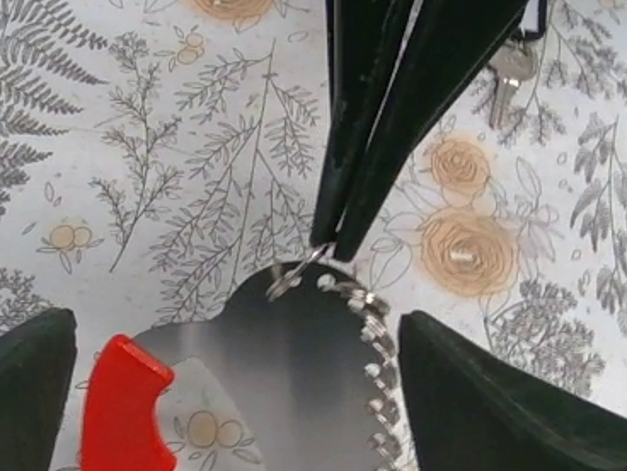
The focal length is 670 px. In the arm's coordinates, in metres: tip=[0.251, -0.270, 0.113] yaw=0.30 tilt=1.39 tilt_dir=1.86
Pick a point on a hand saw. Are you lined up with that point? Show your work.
Hand saw: at (304, 362)
Spot straight below the gripper: (230, 352)
Offset right in the image ≈ 0.017 m
Offset up in the image ≈ -0.004 m
Image right, in the arm's axes = (cos(yaw), sin(yaw)) = (cos(0.30), sin(0.30)) = (0.955, 0.296)
Image up, in the arm's axes = (-sin(yaw), cos(yaw)) = (-0.296, 0.955)
Move = offset right × image right + offset up × image up = 0.017 × (0.955, 0.296) + (-0.004) × (-0.296, 0.955) = (0.017, 0.001) m
Goal = tip + move = (0.251, -0.270) + (0.017, 0.001) = (0.268, -0.269) m
Length of the move = √(0.017² + 0.001²) = 0.017 m
Lined up (within 0.02 m)? 0.017 < 0.02, so yes
